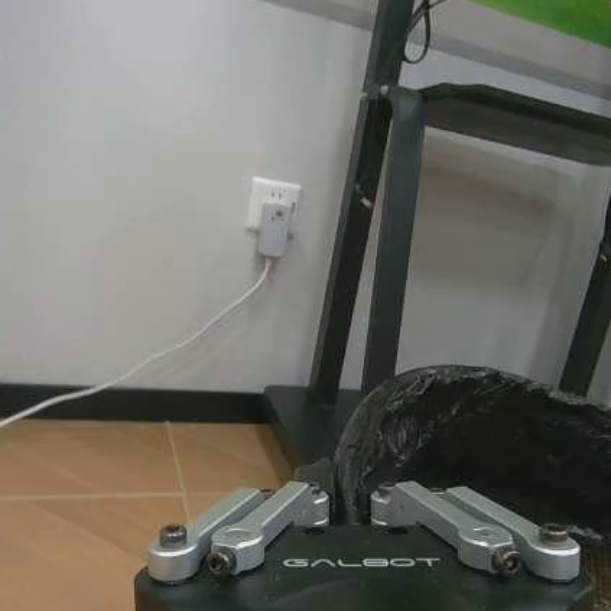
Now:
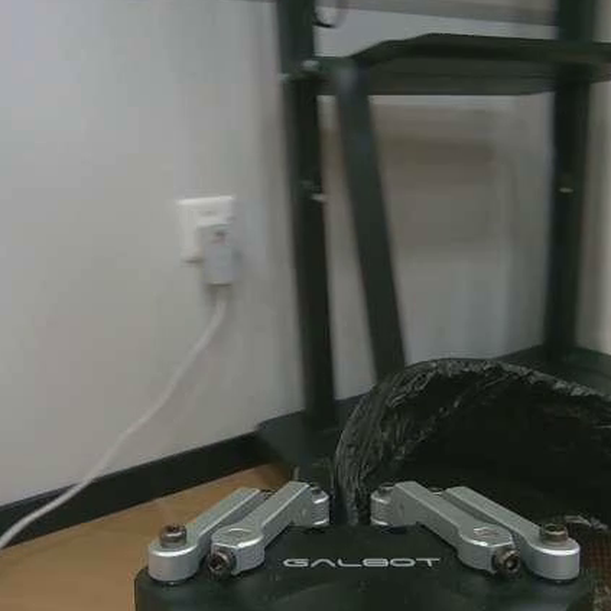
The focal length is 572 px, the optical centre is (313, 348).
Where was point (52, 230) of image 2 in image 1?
[144, 173]
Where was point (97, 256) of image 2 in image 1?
[173, 204]
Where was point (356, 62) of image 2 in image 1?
[421, 96]
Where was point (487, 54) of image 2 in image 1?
[536, 114]
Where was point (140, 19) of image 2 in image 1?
[262, 22]
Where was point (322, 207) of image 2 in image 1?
[370, 213]
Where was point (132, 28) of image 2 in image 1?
[253, 27]
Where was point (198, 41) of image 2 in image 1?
[305, 50]
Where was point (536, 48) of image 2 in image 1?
[583, 120]
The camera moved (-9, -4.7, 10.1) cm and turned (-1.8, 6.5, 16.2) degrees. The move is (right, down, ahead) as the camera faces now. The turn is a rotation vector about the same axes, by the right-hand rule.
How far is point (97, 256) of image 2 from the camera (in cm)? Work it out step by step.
Same point in image 1: (173, 204)
Lens distortion: small
With the camera's turn undone = (173, 204) rotated by (1.8, -6.5, -16.2) degrees = (62, 235)
Parallax in x = 62 − 97 = -35 px
Pixels from centre = 62 − 313 = -251 px
Depth = (focal length × move right − pixels from centre × move ahead) ÷ parallax = (572 × (-9) − (-251) × 10.1) ÷ (-35) = (-5148 − (-2535.1)) ÷ (-35) = -2612.9 ÷ (-35) = 74.7 cm
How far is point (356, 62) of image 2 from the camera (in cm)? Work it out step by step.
Same point in image 1: (421, 96)
Lens distortion: small
With the camera's turn undone = (421, 96) rotated by (1.8, -6.5, -16.2) degrees = (280, 65)
Parallax in x = 280 − 356 = -76 px
Pixels from centre = 280 − 313 = -33 px
Depth = (focal length × move right − pixels from centre × move ahead) ÷ parallax = (572 × (-9) − (-33) × 10.1) ÷ (-76) = (-5148 − (-333.3)) ÷ (-76) = -4814.7 ÷ (-76) = 63.4 cm
